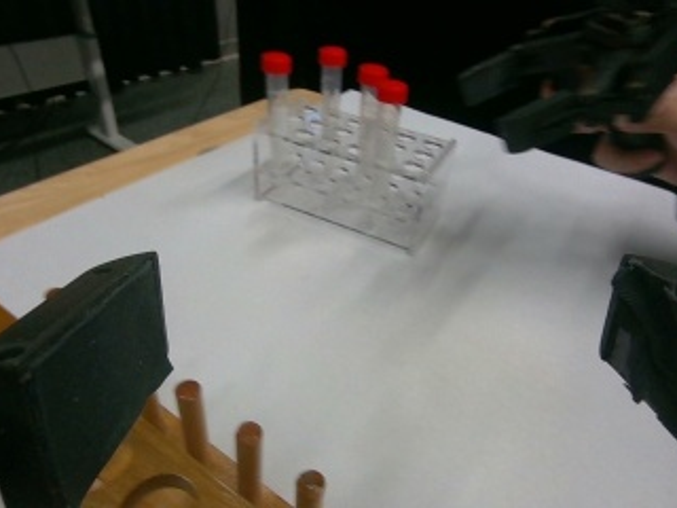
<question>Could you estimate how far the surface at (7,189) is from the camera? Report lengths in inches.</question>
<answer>The surface at (7,189) sits about 57.9 in away.</answer>
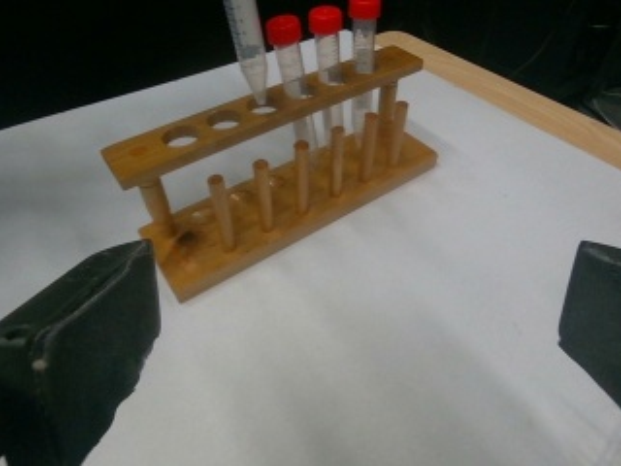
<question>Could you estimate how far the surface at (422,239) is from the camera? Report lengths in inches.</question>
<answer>The surface at (422,239) sits about 12.2 in away.</answer>
